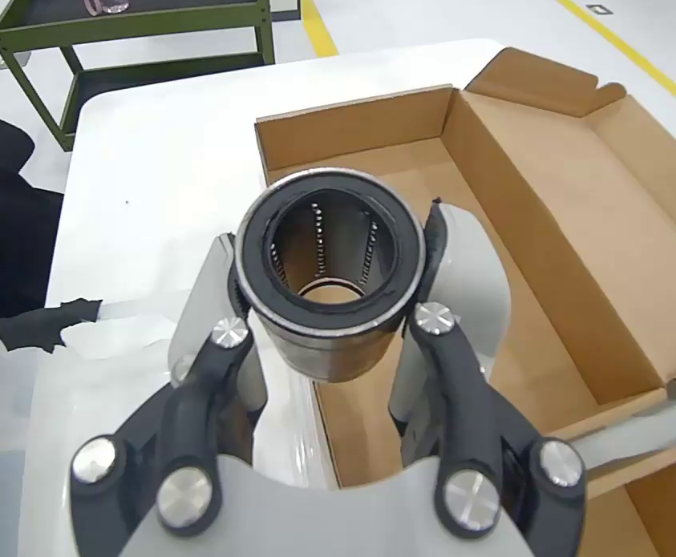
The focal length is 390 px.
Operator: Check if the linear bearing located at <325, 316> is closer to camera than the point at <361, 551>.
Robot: no
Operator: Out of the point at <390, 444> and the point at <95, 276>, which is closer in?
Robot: the point at <390, 444>
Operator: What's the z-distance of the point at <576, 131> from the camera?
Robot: approx. 40.7 cm
